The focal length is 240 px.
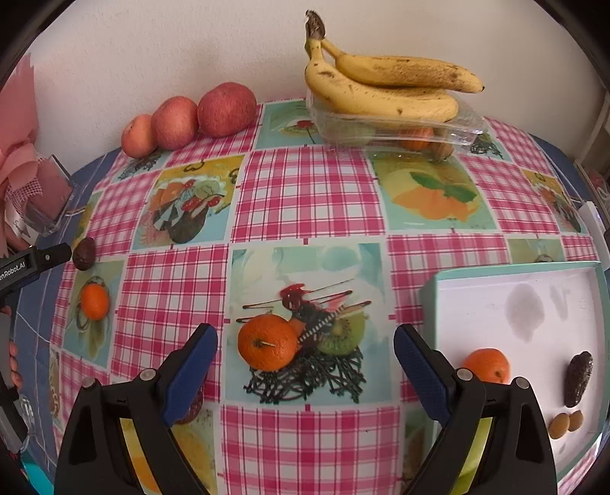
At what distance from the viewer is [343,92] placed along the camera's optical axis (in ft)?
0.51

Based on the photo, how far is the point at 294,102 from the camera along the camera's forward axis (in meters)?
0.28

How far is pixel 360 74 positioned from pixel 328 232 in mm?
163

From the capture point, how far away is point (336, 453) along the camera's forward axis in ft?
0.37

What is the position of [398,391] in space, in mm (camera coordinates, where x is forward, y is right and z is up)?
(127, 62, -85)

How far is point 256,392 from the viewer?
0.14 meters

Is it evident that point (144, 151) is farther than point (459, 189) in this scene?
Yes

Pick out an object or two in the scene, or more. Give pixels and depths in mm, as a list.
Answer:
- white tray (477, 301): 140 mm
- cloth (267, 343): 124 mm

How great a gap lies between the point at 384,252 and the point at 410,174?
9.2 centimetres

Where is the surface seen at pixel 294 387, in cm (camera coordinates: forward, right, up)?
(13.6, -0.6, -8.2)

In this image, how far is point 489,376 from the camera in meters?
0.09

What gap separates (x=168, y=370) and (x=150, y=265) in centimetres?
15.2

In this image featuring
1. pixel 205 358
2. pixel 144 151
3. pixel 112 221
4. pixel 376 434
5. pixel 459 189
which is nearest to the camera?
pixel 205 358

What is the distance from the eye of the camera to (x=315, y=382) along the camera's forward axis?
0.14 meters

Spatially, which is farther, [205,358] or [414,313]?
[414,313]

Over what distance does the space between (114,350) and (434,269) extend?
28.5cm

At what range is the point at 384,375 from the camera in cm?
13.3

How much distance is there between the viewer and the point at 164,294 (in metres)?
0.17
